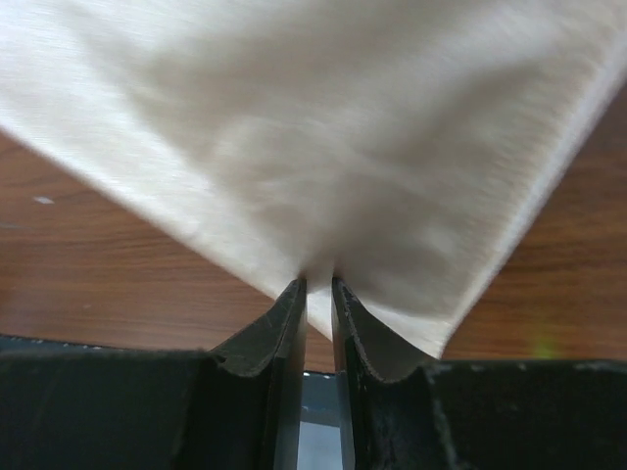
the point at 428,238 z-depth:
12.2 cm
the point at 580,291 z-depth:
12.7 cm
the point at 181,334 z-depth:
24.4 cm
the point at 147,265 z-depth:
17.8 cm
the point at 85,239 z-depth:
17.0 cm
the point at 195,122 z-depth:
10.4 cm
